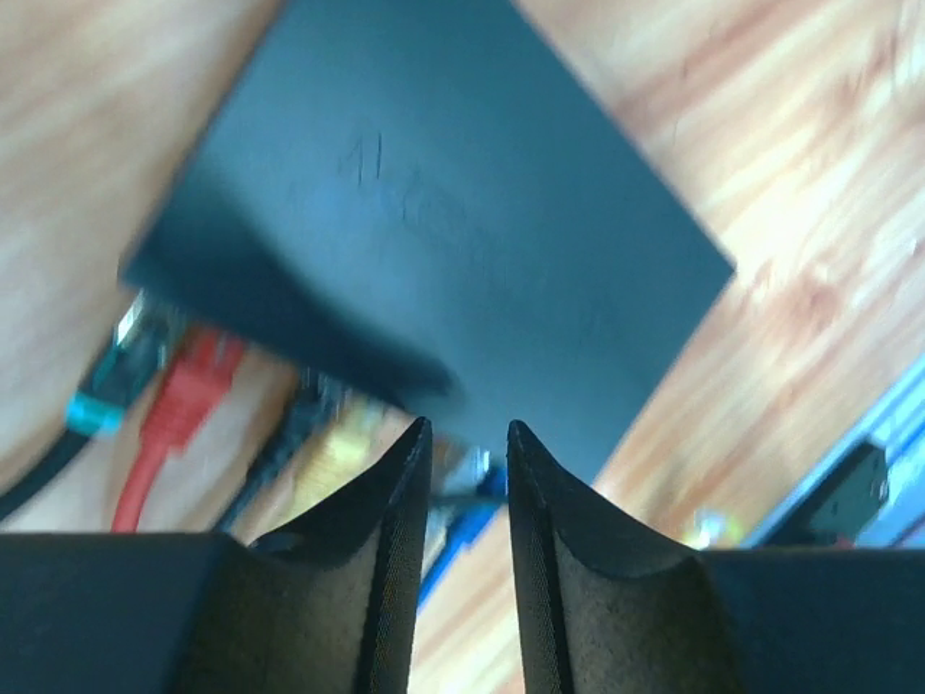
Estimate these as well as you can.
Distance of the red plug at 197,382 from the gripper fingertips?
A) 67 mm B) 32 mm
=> A)
